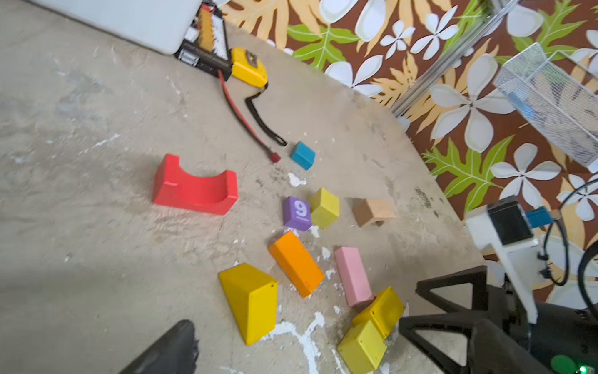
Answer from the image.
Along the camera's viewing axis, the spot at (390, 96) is 881 mm out.
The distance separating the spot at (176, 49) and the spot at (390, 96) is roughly 704 mm.
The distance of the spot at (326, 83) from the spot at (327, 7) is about 144 mm.
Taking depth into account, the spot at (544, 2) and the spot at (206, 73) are 845 mm apart.
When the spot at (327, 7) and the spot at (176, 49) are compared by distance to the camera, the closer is the spot at (176, 49).
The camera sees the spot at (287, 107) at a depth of 470 mm.
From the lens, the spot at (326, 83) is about 644 mm away.
